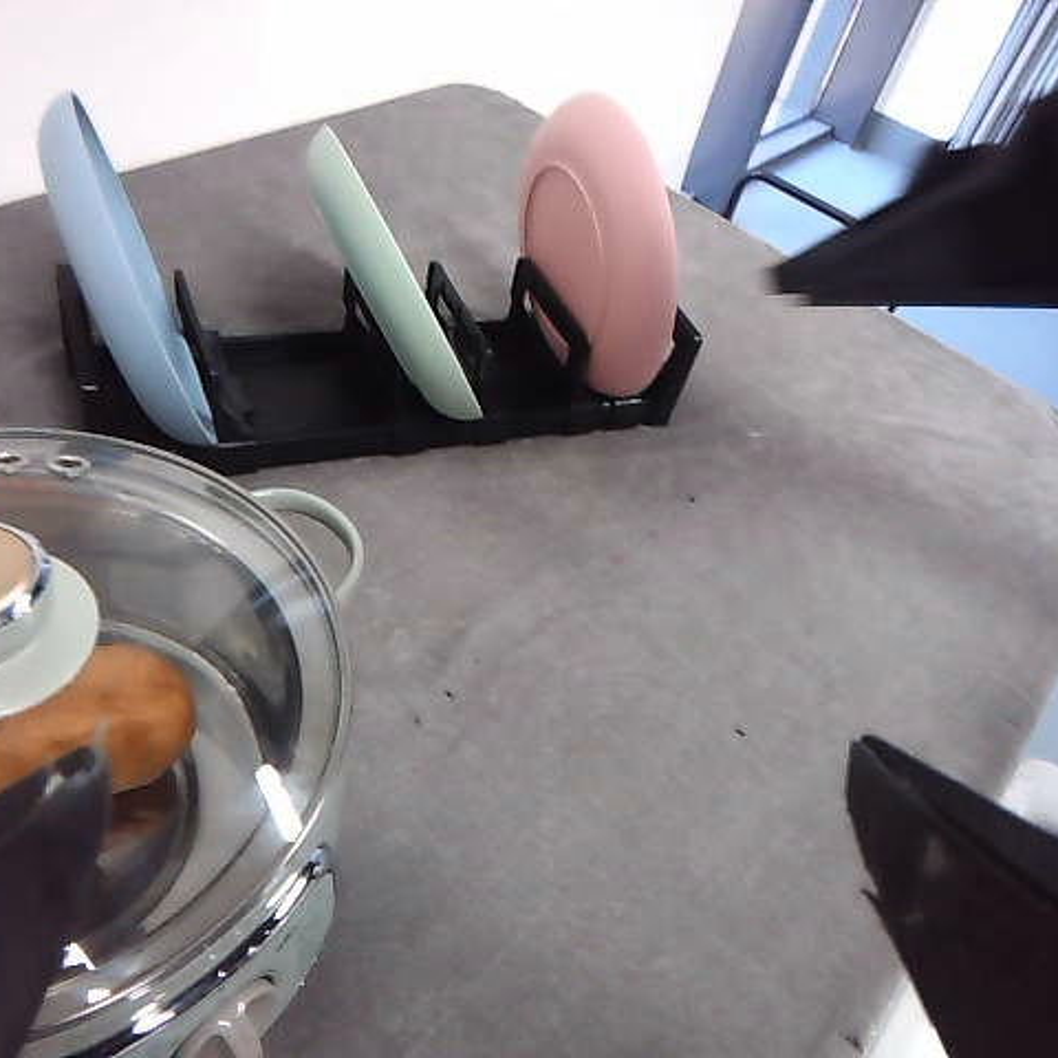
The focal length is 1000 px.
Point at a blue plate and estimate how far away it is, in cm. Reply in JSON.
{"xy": [109, 254], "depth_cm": 48.5}
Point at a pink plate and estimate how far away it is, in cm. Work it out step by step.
Location: (594, 208)
Endpoints: (546, 121), (665, 358)
Size in the image = √((665 - 546)² + (358 - 121)²) = 265 px
Real size ≈ 16.9 cm
Depth = focal length × real size / size in the image = 1000 × 16.9 / 265 = 63.8 cm
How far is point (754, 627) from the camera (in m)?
0.619
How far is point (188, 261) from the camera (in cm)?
77.6
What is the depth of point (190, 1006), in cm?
29.8
